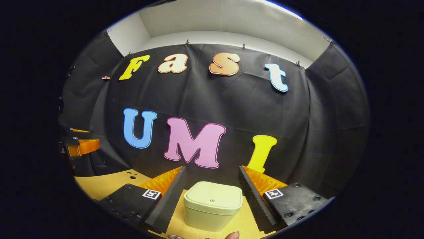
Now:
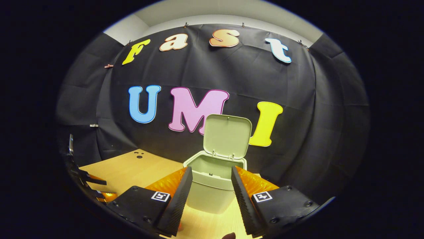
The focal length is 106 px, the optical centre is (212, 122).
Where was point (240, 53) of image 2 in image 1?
[239, 84]
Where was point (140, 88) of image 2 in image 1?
[136, 112]
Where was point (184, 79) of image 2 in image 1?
[181, 107]
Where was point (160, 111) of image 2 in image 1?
[156, 139]
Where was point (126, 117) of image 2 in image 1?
[119, 136]
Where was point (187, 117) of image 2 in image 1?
[183, 148]
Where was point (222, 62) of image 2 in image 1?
[221, 93]
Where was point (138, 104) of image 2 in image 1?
[133, 128]
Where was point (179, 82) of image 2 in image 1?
[176, 111]
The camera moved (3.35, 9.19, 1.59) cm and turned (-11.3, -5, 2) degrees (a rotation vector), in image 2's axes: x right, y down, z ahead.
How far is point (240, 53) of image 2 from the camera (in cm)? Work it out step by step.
In image 1: (239, 84)
Lens distortion: too large to triangulate
Depth by eye ≈ 50.7 cm
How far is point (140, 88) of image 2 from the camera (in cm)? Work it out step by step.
In image 1: (136, 112)
Lens distortion: too large to triangulate
Depth by eye ≈ 59.5 cm
